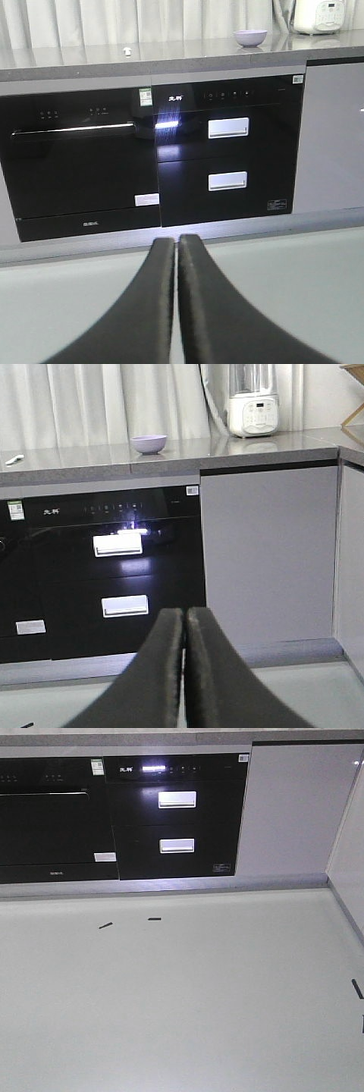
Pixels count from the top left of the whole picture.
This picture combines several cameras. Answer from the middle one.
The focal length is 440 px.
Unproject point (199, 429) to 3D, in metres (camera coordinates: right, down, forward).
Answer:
(0.081, -0.535, 1.999)

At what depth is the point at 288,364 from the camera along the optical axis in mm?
1892

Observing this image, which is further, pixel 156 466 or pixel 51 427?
pixel 51 427

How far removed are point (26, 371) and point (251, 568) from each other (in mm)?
1275

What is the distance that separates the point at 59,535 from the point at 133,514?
26.3cm

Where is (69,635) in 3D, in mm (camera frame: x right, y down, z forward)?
(-415, 327, 1637)

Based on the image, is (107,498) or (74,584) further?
(74,584)

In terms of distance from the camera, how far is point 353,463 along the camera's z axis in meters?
1.371

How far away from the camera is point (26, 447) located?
6.636 ft

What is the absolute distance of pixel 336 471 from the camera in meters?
1.450

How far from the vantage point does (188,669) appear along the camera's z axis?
3.99 inches

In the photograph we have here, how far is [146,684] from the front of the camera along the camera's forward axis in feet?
0.262

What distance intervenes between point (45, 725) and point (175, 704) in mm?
1614

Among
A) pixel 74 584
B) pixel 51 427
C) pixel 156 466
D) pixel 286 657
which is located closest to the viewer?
pixel 156 466

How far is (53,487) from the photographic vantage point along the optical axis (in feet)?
4.727

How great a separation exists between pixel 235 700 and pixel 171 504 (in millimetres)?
1412

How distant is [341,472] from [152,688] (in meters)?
1.476

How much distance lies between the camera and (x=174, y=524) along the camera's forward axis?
1.501 m

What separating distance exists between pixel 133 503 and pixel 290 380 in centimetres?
97.7

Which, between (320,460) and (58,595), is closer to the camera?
(320,460)

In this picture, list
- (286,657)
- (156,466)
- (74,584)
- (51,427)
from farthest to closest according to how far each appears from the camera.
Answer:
(51,427)
(286,657)
(74,584)
(156,466)

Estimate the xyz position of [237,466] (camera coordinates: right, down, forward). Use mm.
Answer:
(182, -261, 1431)

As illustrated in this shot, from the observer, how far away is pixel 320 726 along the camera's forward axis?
1.394 metres
